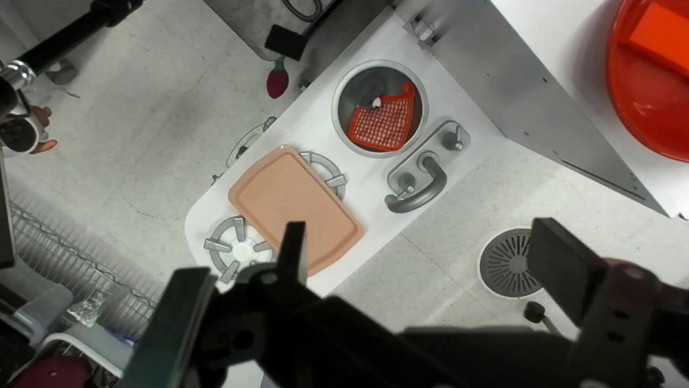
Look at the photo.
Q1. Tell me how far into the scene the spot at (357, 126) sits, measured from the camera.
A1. 28.7 inches.

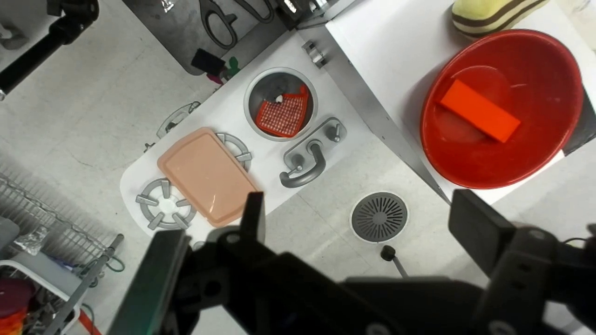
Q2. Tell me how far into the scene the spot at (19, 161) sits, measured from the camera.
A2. 47.7 inches.

